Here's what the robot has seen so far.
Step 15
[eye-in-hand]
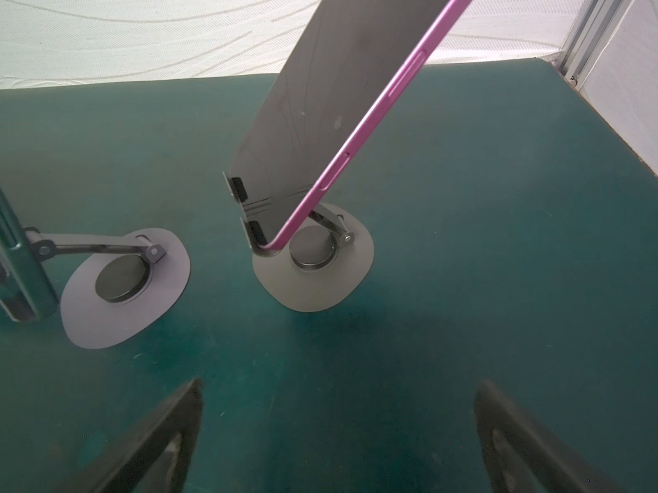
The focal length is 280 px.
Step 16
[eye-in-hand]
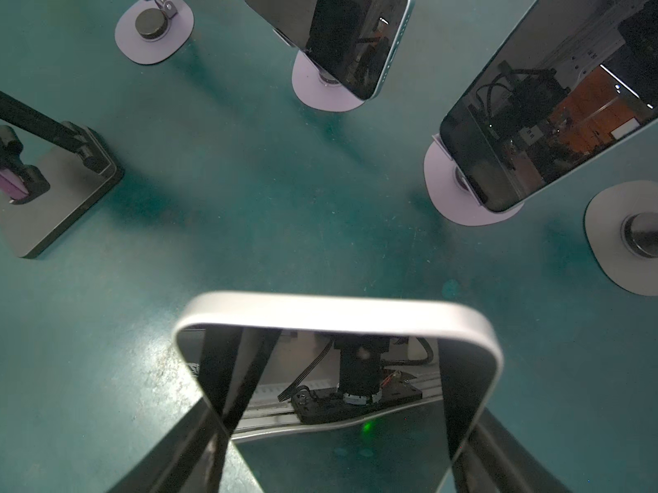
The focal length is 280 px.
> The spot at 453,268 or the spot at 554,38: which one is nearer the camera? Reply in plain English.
The spot at 554,38, it seems.
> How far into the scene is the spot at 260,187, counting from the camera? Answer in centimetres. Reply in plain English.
25.3 cm.
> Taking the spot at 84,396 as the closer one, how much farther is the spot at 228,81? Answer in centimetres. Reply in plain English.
Roughly 4.0 cm.
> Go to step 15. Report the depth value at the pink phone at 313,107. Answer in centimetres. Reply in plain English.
Depth: 12.0 cm.
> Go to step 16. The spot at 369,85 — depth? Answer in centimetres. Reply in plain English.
18.8 cm or so.
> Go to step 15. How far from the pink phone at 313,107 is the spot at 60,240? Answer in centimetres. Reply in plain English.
Approximately 14.8 cm.
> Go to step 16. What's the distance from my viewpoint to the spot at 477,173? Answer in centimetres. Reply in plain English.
Roughly 17.3 cm.
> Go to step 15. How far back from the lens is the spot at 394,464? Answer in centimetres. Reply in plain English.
I'd say 13.3 cm.
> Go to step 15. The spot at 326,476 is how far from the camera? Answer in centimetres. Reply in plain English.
Estimated at 13.3 cm.
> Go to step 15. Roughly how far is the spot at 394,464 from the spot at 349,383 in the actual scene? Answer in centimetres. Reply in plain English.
3.9 cm or so.
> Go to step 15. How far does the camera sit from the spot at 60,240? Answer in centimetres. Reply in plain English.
15.0 cm or so.
